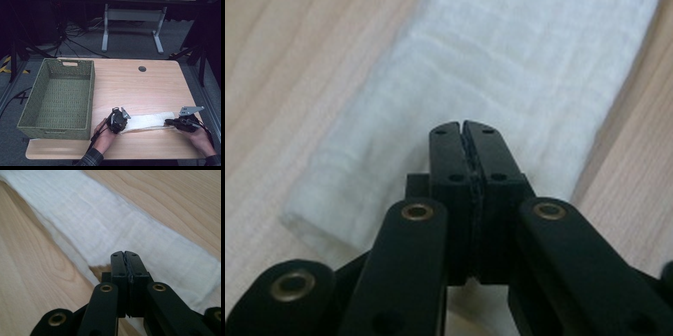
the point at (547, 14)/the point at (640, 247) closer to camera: point at (640, 247)
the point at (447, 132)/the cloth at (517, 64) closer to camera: point at (447, 132)
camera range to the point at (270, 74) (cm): 13.2
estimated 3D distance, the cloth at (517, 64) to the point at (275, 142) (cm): 8.9
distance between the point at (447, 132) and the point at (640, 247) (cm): 7.1
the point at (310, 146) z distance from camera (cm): 12.4
